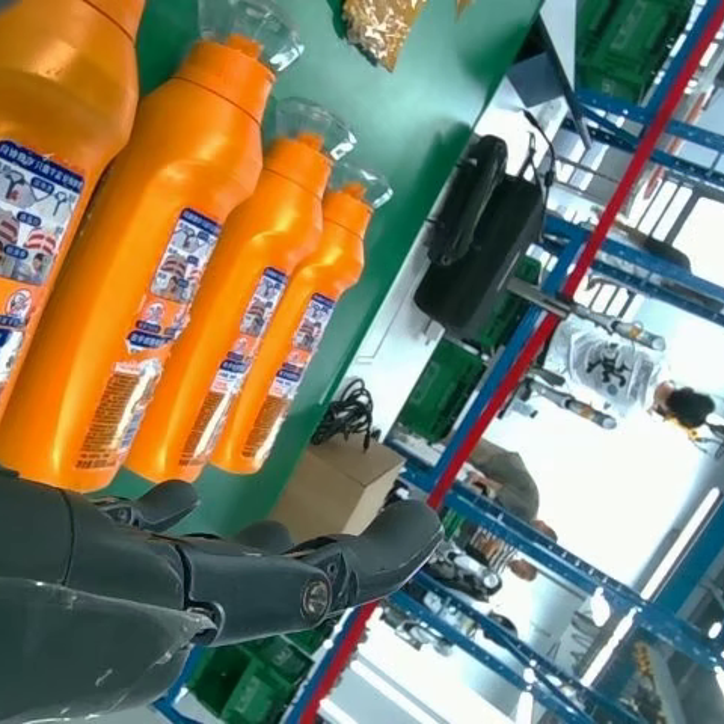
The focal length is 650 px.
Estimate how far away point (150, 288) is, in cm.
35.6
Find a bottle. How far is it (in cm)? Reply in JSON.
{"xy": [326, 275], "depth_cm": 55.7}
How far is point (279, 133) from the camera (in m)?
0.463
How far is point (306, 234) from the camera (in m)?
0.470
